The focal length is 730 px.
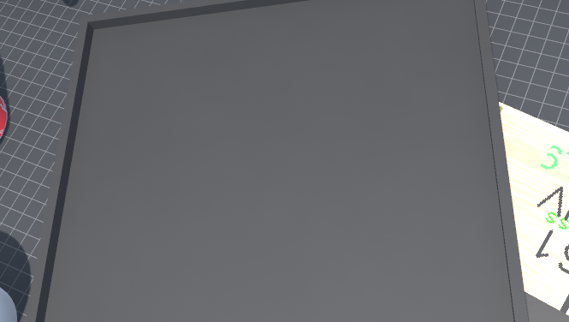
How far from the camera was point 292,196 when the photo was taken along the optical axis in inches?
16.70

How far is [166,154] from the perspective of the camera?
0.458 m

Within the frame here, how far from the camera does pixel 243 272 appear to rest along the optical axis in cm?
41.1

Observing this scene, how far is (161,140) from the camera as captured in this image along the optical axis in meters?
0.464

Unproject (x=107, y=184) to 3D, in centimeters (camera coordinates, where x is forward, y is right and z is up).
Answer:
(45.9, -11.1, -1.5)

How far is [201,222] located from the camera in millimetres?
431

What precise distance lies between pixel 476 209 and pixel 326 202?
0.084 m

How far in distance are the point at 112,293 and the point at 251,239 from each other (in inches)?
3.40

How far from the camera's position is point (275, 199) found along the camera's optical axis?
426mm

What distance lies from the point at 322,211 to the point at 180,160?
99mm

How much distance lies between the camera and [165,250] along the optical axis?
42.9 centimetres

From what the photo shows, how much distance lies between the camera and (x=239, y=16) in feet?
1.615

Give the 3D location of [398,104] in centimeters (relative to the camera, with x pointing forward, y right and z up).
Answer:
(43.3, 6.8, 3.4)

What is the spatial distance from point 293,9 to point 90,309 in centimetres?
22.8

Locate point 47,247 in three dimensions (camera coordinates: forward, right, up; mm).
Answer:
(439, -141, -51)

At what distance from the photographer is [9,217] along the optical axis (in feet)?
1.543

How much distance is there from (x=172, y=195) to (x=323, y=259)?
104 millimetres
